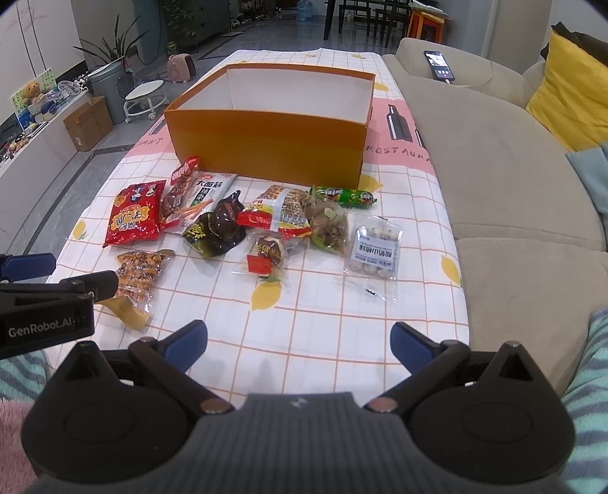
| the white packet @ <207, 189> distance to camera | 38.9 cm. |
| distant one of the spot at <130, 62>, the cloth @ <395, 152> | The spot at <130, 62>. |
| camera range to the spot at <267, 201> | 31.1 cm. |
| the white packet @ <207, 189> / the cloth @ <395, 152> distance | 31.6 cm. |
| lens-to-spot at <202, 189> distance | 39.0 cm. |
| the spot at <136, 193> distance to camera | 36.5 cm. |
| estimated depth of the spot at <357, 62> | 77.9 cm. |
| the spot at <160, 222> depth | 35.7 cm. |
